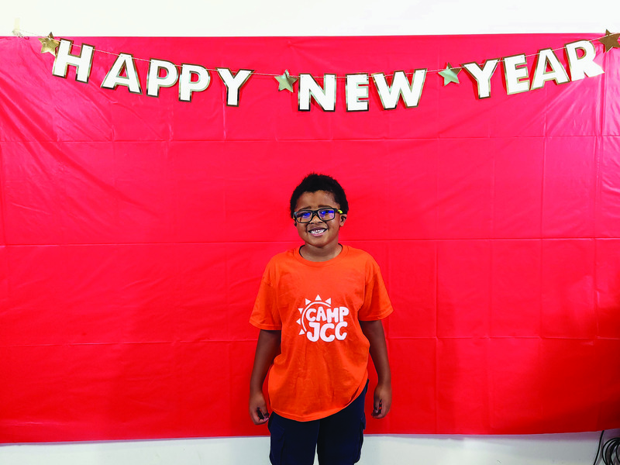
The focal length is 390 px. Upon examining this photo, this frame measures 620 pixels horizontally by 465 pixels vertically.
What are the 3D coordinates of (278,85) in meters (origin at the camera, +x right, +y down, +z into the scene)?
(-0.12, -0.55, 1.46)

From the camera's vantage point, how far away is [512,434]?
1.60 metres

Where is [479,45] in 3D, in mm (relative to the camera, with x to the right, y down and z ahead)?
(633, -699, 1449)

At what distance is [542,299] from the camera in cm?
154

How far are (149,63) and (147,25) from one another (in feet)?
0.54

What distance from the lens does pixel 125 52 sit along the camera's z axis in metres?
1.44

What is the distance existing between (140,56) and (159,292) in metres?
0.89

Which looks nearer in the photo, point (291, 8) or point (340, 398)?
point (340, 398)

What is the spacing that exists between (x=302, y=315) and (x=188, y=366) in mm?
665

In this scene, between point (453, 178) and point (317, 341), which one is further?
point (453, 178)

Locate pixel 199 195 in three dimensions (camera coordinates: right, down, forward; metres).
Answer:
(-0.42, -0.14, 1.49)

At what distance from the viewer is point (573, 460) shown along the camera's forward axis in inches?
64.2

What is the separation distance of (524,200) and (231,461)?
158cm

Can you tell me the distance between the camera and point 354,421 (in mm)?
1247

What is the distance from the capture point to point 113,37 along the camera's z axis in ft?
4.69

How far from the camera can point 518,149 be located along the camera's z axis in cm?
149

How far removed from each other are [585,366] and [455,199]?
2.82 feet

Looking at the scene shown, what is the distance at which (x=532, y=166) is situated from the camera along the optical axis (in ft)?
4.90

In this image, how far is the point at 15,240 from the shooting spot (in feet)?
4.86

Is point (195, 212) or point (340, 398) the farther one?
point (195, 212)

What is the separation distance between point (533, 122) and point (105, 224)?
5.53 ft
